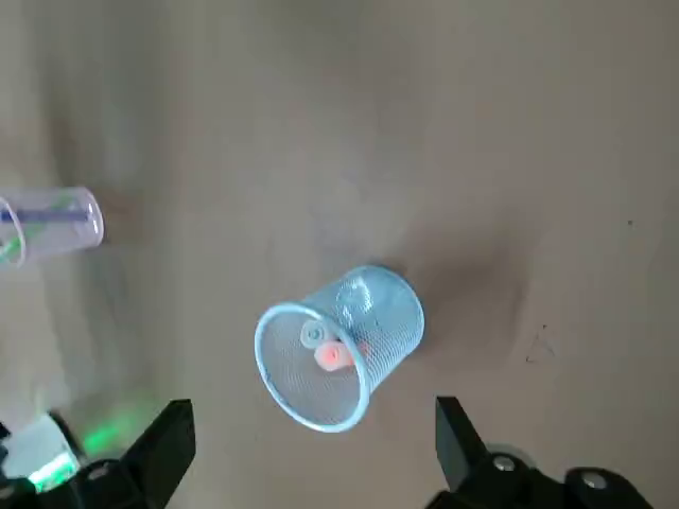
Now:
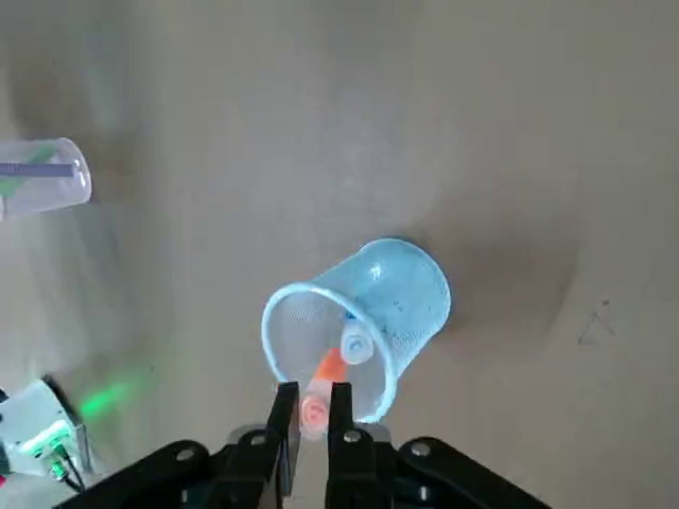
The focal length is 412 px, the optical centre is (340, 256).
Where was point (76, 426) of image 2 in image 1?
[79, 461]
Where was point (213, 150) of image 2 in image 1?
[214, 197]
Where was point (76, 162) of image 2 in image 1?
[90, 208]
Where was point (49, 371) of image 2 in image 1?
[55, 407]
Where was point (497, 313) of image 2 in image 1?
[460, 336]
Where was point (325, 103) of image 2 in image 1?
[308, 158]
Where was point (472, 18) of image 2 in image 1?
[423, 92]
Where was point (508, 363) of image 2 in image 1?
[473, 381]
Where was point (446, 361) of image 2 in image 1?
[420, 381]
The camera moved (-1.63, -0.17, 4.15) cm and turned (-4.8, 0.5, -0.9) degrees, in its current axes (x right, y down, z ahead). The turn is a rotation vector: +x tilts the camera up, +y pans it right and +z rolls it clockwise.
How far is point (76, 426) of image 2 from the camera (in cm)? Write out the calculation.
Match in image 1: (79, 461)
Lens distortion: small
Without the rotation = (79, 461) rotated by (4.8, -0.5, 0.9) degrees = (81, 417)
Parallax in y = 417 − 426 = -9 px, too small to triangulate
Depth by eye ≈ 84.4 cm
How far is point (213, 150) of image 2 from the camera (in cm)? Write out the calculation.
Match in image 1: (214, 197)
Lens distortion: small
Without the rotation = (214, 197) rotated by (4.8, -0.5, 0.9) degrees = (209, 159)
Parallax in y = 159 − 150 = 9 px, too small to triangulate
Depth by eye ≈ 36.1 cm
